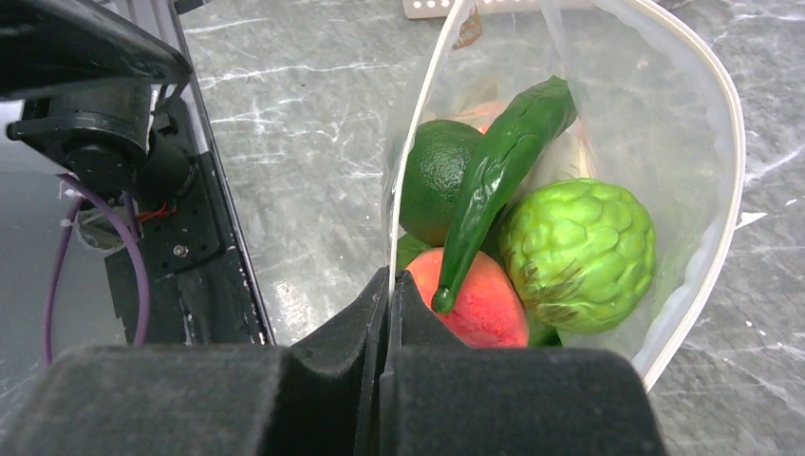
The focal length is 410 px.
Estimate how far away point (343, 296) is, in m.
0.365
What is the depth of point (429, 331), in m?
0.089
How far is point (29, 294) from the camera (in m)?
0.396
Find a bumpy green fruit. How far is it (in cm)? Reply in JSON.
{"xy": [577, 233], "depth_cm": 16.4}
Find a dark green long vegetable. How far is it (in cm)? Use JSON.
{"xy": [537, 116], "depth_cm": 18.2}
